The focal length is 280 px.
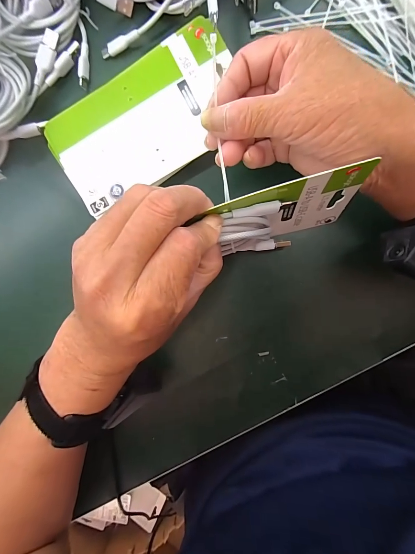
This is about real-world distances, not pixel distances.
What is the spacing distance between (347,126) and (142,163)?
0.172 meters

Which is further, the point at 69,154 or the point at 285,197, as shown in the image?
the point at 69,154

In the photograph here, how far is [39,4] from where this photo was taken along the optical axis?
246 mm

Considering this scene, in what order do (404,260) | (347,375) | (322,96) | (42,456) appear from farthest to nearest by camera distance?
(347,375)
(42,456)
(404,260)
(322,96)

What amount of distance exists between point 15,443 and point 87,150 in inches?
9.95

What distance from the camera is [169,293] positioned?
141 mm

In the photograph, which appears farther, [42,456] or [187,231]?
[42,456]

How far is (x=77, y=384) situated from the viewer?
0.196 metres

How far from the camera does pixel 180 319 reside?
19.4 cm

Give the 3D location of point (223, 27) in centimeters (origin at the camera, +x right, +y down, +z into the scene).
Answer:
(1.5, -23.3, 26.4)

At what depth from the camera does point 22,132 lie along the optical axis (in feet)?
0.863

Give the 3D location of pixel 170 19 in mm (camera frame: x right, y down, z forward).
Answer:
(-33, -232, 254)

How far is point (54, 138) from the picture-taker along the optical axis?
0.269m

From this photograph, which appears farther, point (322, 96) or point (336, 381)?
point (336, 381)

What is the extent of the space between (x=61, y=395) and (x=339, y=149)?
0.807ft

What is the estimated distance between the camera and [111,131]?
0.261 m

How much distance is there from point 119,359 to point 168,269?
0.082m

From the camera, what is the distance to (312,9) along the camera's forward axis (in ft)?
0.801

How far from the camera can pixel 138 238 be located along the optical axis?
0.448 ft

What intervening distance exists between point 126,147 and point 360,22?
0.745 feet

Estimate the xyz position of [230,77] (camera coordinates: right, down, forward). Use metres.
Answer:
(0.016, -0.136, 0.192)

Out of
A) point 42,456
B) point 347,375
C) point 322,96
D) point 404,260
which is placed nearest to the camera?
point 322,96

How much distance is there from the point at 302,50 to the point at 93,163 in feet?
0.630
